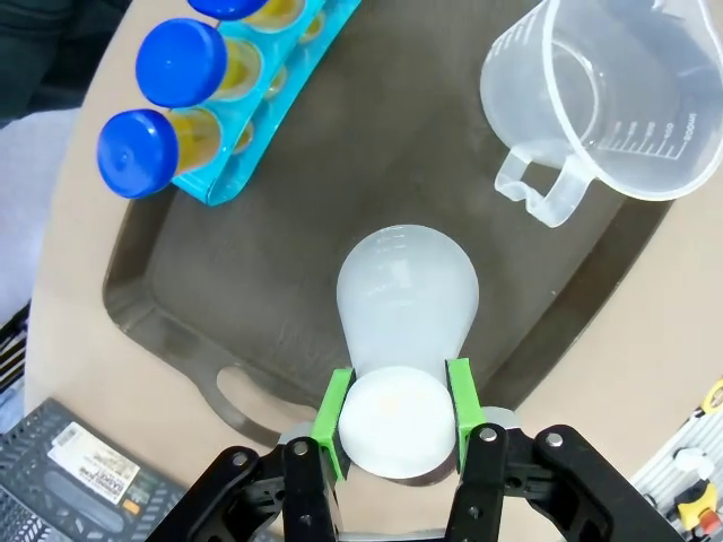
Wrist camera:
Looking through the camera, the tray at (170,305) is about 27.6 centimetres away.
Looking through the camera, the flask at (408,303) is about 17.2 centimetres away.
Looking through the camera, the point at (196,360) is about 27.3 centimetres away.
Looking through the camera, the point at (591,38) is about 19.4 centimetres away.
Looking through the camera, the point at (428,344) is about 14.9 centimetres away.
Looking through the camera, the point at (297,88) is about 21.5 centimetres away.
